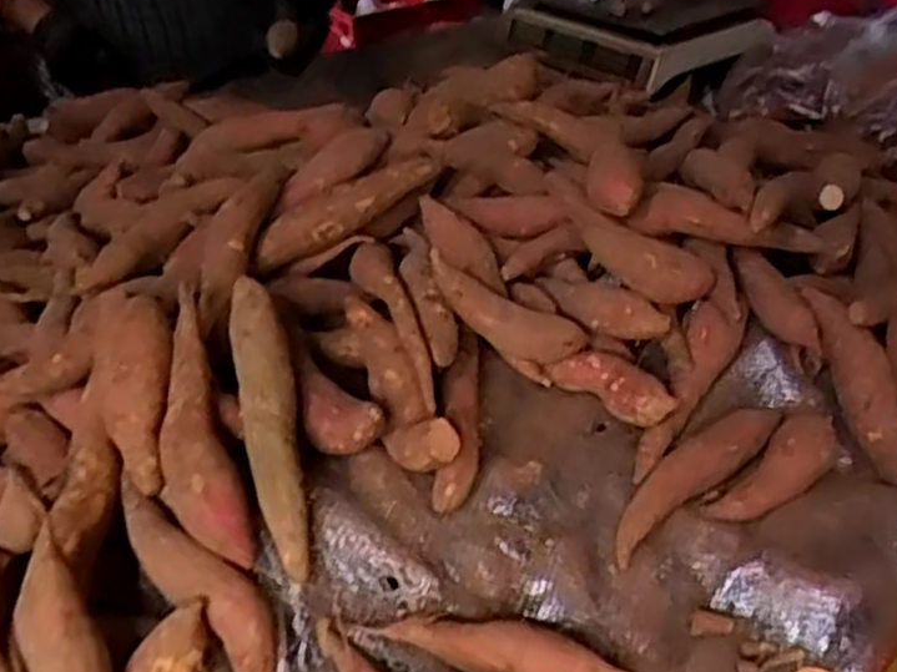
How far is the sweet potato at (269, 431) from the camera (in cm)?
50.6
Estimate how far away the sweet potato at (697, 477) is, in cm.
57.3
